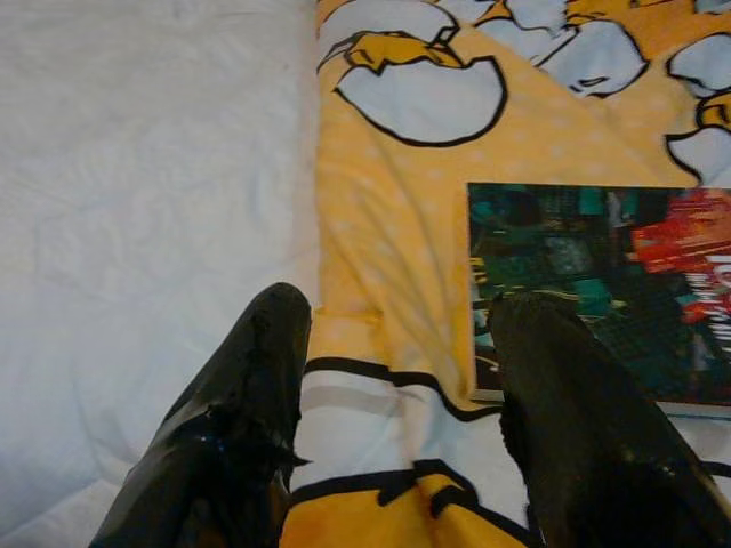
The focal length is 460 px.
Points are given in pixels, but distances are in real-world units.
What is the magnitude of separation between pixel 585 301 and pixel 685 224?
0.08 m

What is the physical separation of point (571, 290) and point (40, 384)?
30.6 cm

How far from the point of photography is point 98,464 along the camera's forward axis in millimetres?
248

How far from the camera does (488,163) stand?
0.30 meters

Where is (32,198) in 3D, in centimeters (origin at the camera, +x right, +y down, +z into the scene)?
(-27.7, -6.1, 38.2)

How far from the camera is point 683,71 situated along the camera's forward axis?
370 mm

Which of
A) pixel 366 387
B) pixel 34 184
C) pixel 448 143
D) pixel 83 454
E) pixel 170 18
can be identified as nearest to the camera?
pixel 366 387

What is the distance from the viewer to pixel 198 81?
1.621ft

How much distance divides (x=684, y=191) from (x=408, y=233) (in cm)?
16.7

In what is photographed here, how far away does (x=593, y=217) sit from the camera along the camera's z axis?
262mm

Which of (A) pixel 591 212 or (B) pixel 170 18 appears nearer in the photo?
(A) pixel 591 212

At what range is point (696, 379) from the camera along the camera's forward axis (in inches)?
8.03

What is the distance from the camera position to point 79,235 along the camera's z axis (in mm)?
345

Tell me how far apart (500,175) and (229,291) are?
0.616ft

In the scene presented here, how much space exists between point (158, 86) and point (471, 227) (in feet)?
1.35

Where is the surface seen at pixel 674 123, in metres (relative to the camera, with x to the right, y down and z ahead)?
(0.224, -0.107, 0.328)

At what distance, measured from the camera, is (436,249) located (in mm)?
255

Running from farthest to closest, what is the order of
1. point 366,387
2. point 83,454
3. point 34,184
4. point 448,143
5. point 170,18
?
point 170,18
point 34,184
point 448,143
point 83,454
point 366,387

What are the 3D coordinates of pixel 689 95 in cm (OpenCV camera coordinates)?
(25.0, -13.5, 35.0)

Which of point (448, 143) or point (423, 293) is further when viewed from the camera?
point (448, 143)

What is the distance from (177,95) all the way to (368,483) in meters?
0.45

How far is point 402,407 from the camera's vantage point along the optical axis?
0.19m

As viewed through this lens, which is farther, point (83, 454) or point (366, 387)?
point (83, 454)
